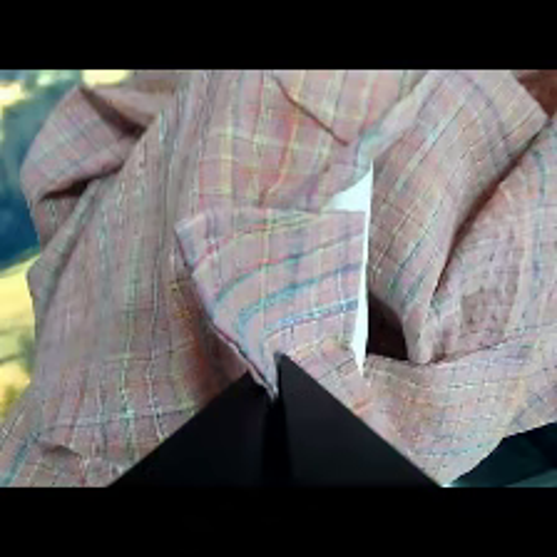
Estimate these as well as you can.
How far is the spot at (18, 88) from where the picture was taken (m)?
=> It's about 0.265 m away.
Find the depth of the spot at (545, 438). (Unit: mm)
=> Maybe 386 mm.
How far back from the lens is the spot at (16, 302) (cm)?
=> The depth is 28.0 cm.
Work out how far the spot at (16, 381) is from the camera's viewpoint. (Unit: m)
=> Around 0.284 m.
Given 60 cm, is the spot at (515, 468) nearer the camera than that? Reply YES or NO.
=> YES
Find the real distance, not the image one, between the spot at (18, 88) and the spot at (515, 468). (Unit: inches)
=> It's about 14.2 in.
